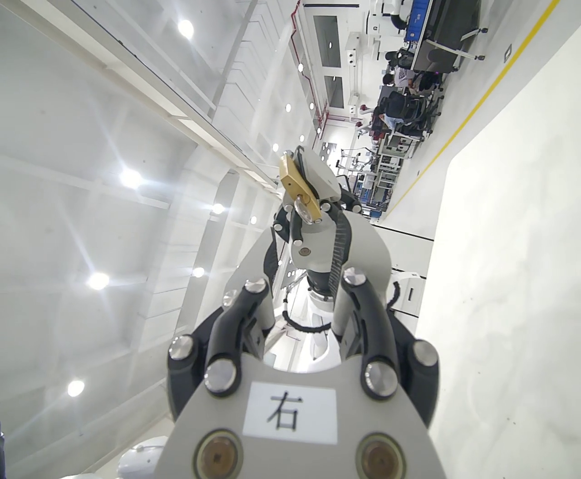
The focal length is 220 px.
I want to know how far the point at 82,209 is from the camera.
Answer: About 2.72 m.
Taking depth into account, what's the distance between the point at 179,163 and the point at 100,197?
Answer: About 1.47 m.
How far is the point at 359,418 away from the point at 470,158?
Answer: About 0.62 m.
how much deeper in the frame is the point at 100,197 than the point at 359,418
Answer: About 2.83 m.
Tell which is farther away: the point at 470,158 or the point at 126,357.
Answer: The point at 126,357.
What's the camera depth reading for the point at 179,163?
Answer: About 3.99 m.
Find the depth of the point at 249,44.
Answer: About 4.21 m.
